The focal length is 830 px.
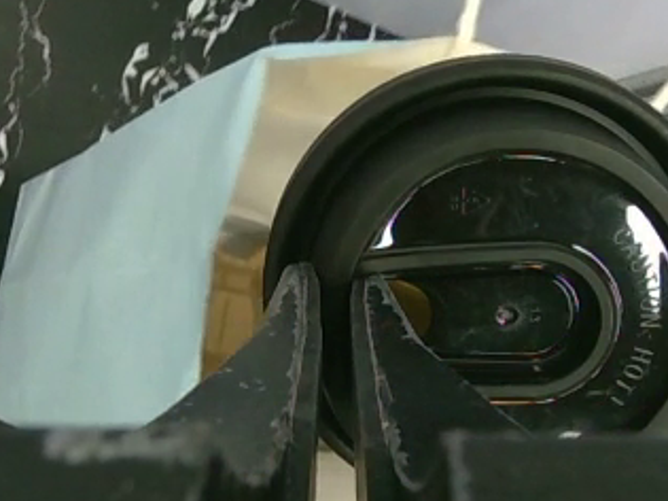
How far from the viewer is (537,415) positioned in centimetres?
15.9

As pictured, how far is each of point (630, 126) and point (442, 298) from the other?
0.154 feet

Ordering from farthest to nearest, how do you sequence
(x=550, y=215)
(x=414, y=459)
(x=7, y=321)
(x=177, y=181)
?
(x=7, y=321)
(x=177, y=181)
(x=550, y=215)
(x=414, y=459)

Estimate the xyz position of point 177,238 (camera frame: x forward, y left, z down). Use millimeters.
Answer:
(236, 44, -4)

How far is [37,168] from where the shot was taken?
0.433 m

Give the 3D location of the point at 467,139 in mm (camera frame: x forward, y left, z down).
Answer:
(144, -23, -20)

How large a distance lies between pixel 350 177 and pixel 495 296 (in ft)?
0.115

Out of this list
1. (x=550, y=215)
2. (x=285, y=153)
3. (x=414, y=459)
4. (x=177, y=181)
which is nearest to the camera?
(x=414, y=459)

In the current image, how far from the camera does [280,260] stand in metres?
0.154

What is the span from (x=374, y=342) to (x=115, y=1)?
1.323 feet

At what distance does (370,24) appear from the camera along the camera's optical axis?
553 millimetres

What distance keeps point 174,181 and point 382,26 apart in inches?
13.65

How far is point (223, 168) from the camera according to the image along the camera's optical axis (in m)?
0.219

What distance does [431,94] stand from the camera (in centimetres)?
14.9

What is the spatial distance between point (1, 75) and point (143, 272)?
0.760 feet

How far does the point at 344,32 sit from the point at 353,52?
0.324 m

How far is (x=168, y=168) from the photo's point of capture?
0.250 m

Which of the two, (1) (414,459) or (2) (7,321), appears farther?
(2) (7,321)

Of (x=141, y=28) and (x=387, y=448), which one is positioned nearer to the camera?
(x=387, y=448)

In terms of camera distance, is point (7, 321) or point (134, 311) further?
point (7, 321)

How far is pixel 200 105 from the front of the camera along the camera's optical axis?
239 mm

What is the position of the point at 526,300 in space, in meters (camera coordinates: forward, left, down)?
(0.156, -0.036, 0.009)

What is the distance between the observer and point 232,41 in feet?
1.631
